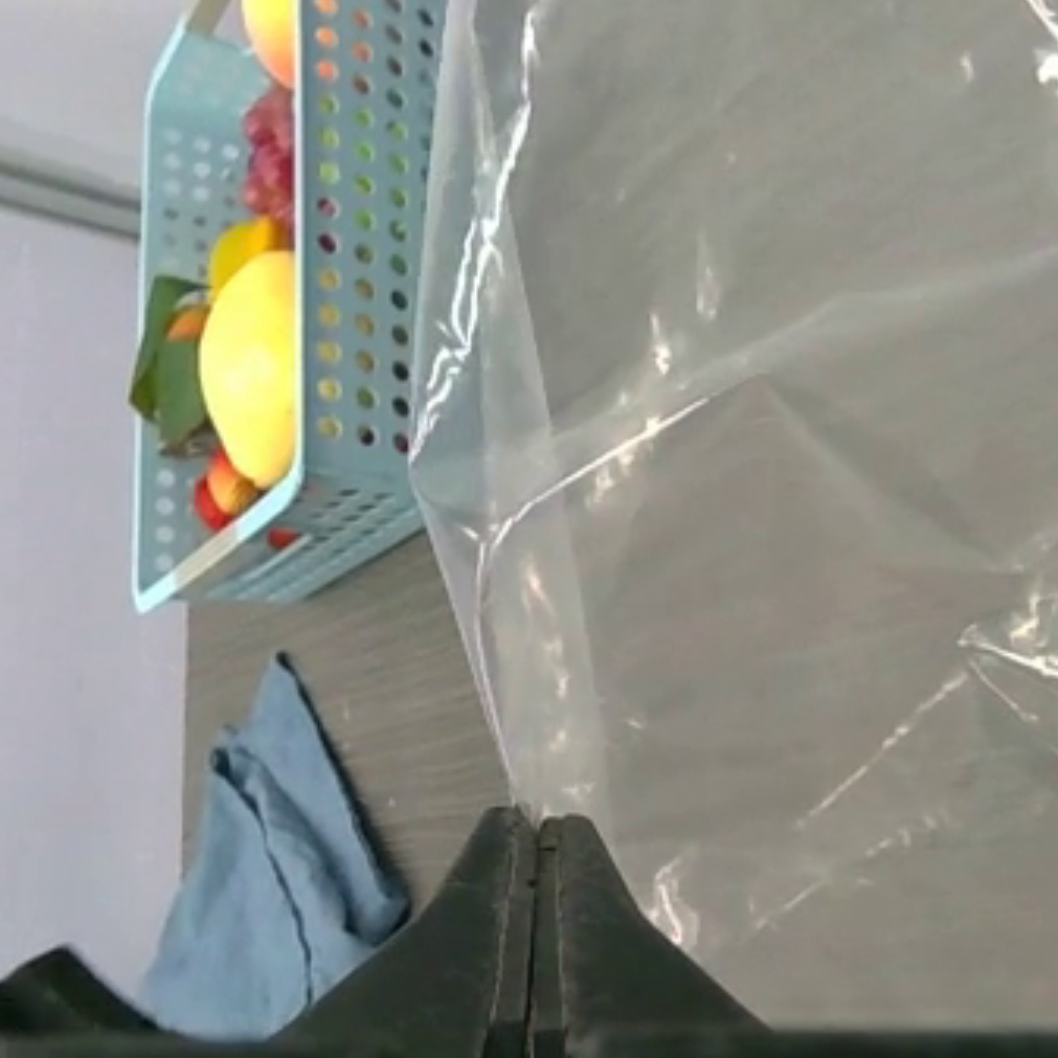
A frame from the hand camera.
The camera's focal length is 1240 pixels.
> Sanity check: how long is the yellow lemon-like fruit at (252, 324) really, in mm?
81 mm.
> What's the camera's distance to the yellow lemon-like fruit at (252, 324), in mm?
465 mm.
